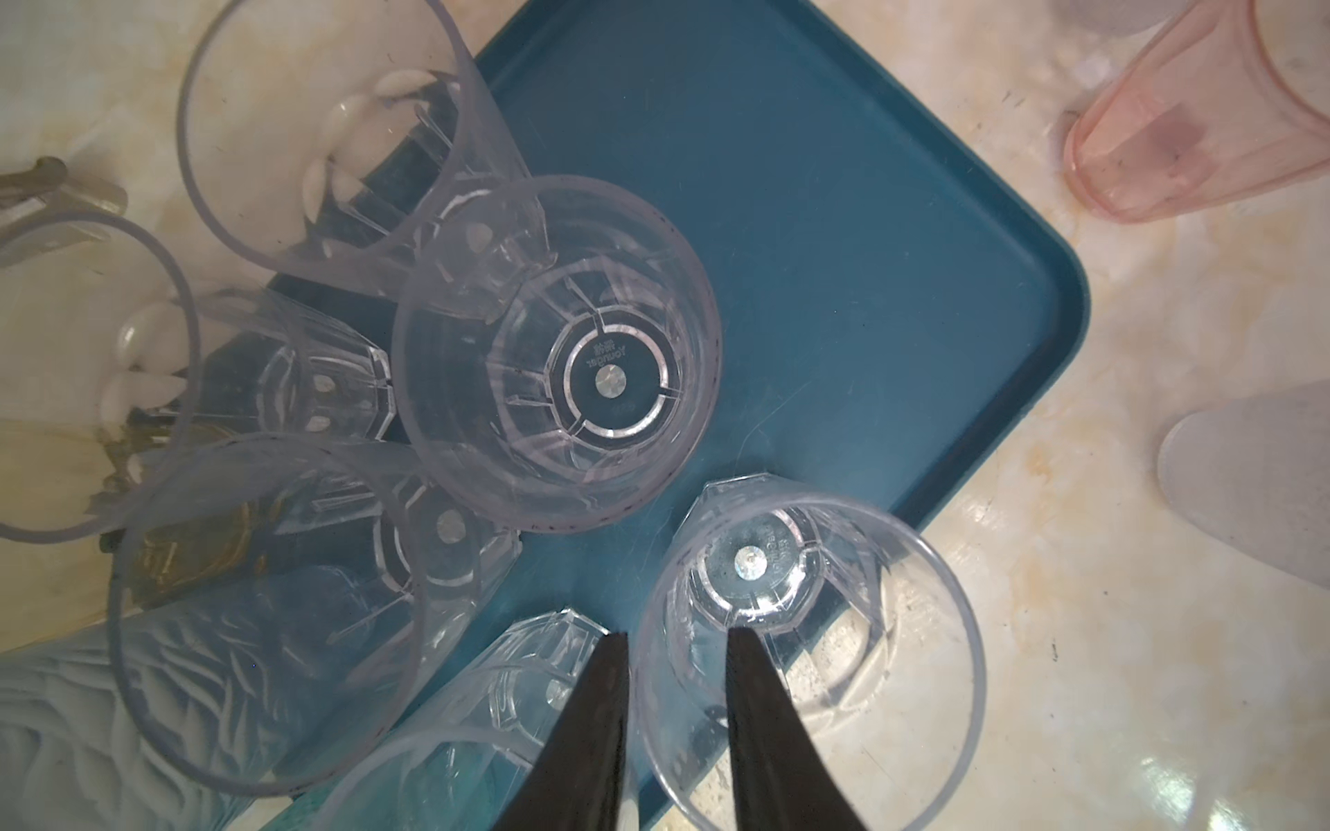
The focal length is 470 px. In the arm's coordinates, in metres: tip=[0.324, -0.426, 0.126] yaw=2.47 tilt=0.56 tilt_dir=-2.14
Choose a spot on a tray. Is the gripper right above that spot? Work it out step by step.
Tray: pixel (902, 296)
Where the gripper would land: (685, 545)
Error right in the picture: about 0.096 m
Error up in the picture: about 0.099 m
Picture right, in the arm's axes = (cos(yaw), sin(yaw)) = (cos(2.47), sin(2.47)) = (-0.783, 0.622)
Picture up, in the arm's axes = (-sin(yaw), cos(yaw)) = (-0.622, -0.783)
Move = error right * picture right + error up * picture up = 0.096 * (-0.783, 0.622) + 0.099 * (-0.622, -0.783) = (-0.137, -0.018) m
Target = tip + move = (0.324, -0.426) + (-0.137, -0.018) = (0.187, -0.444) m
Distance to move = sqrt((-0.137)^2 + (-0.018)^2) = 0.138 m
Lined up (within 0.02 m)? 0.138 >= 0.02, so no
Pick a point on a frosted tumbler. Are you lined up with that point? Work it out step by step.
Frosted tumbler: pixel (570, 353)
Where the gripper would land: (685, 545)
Error right in the picture: about -0.049 m
Error up in the picture: about 0.078 m
Picture right, in the arm's axes = (cos(yaw), sin(yaw)) = (cos(2.47), sin(2.47)) = (-0.783, 0.622)
Picture up, in the arm's axes = (-sin(yaw), cos(yaw)) = (-0.622, -0.783)
Move = error right * picture right + error up * picture up = -0.049 * (-0.783, 0.622) + 0.078 * (-0.622, -0.783) = (-0.010, -0.092) m
Target = tip + move = (0.324, -0.426) + (-0.010, -0.092) = (0.314, -0.518) m
Distance to move = sqrt((-0.010)^2 + (-0.092)^2) = 0.093 m
Lined up (within 0.02 m)? 0.093 >= 0.02, so no
